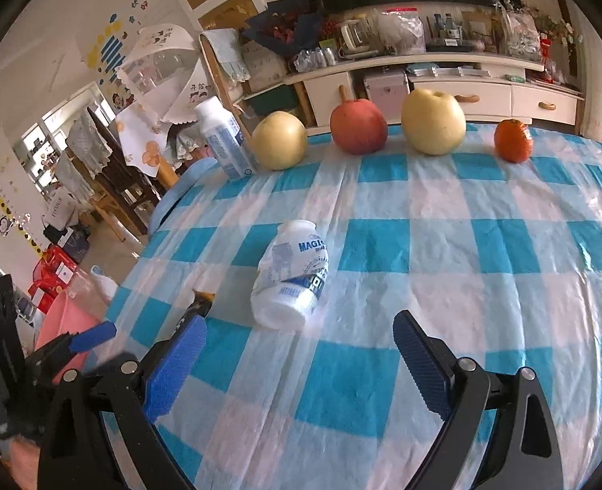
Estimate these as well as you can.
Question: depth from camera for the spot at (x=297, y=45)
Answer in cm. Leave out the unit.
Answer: 96.4

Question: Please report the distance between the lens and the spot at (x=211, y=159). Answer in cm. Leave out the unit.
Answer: 50.0

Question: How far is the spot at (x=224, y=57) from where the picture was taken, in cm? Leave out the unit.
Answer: 96.7

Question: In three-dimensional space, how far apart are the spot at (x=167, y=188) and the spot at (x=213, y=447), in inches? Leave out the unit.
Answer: 56.8

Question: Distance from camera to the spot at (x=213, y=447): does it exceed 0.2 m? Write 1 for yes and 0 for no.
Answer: 0

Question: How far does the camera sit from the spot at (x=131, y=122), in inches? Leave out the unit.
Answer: 37.1

